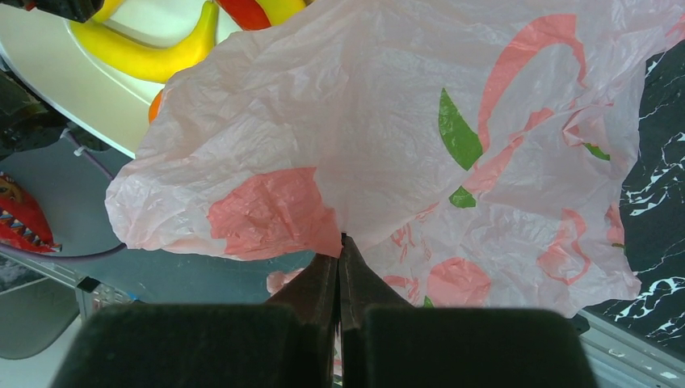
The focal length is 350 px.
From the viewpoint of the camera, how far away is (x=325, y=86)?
144 mm

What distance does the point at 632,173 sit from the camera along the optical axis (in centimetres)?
32.6

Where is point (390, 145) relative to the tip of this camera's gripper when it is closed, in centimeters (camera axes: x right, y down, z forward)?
(2.2, -4.1, 0.2)

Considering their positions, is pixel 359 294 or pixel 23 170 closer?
pixel 359 294

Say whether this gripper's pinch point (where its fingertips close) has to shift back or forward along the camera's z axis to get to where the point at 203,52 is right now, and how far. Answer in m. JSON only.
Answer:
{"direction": "forward", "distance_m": 0.182}

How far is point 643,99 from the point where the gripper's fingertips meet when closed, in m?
0.306

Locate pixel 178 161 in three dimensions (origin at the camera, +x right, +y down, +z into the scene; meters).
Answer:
(-0.063, -0.014, 0.133)

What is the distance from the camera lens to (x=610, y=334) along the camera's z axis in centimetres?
45.4

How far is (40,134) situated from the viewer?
13.68 inches

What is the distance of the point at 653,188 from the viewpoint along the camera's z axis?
1.081ft

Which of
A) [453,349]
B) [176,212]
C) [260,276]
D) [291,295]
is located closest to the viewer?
[453,349]

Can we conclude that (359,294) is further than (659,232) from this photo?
No

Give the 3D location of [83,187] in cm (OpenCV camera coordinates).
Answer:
(-40.3, -1.5, 53.8)

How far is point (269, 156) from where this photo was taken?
0.134 metres

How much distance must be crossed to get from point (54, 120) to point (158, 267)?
33.7cm

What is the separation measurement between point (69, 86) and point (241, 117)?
0.351 metres

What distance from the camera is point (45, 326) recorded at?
3.305ft

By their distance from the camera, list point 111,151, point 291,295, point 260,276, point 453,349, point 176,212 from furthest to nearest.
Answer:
1. point 260,276
2. point 111,151
3. point 176,212
4. point 291,295
5. point 453,349

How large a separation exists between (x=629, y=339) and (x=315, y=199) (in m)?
0.534

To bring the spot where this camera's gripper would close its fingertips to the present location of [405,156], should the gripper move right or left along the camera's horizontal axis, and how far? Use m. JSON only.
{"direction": "right", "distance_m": 0.029}

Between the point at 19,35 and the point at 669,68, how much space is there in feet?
1.883

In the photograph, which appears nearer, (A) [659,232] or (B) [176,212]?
(B) [176,212]

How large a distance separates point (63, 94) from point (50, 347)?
3.638 ft

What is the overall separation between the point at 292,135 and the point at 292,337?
0.108m

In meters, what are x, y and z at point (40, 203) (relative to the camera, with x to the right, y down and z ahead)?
(-0.513, 0.009, 0.587)

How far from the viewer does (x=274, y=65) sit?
140 millimetres

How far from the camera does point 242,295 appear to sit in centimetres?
60.9
